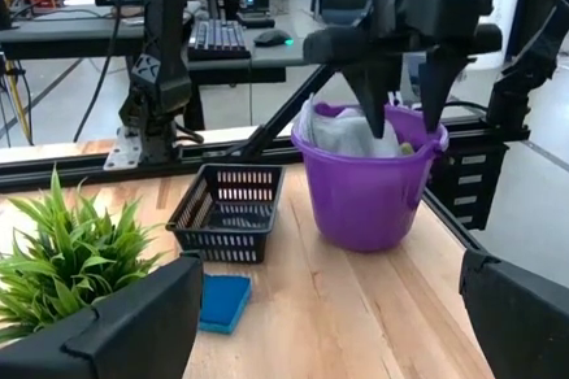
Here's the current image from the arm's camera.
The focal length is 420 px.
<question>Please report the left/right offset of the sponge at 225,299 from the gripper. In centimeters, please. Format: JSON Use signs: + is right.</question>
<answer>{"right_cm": -8.0}</answer>
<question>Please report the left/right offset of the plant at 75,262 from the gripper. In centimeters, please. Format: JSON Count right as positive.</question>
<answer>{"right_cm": -15.3}</answer>
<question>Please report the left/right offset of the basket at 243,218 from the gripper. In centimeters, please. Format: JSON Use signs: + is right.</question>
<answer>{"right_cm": -8.1}</answer>
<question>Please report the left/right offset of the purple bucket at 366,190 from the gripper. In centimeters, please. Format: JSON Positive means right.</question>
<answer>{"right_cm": 5.9}</answer>
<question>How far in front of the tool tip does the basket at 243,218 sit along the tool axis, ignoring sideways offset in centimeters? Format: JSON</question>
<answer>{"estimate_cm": 40.5}</answer>
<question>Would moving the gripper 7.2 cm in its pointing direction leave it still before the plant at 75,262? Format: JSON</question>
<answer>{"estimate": true}</answer>
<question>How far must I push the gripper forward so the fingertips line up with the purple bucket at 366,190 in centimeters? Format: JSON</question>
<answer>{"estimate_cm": 30.6}</answer>
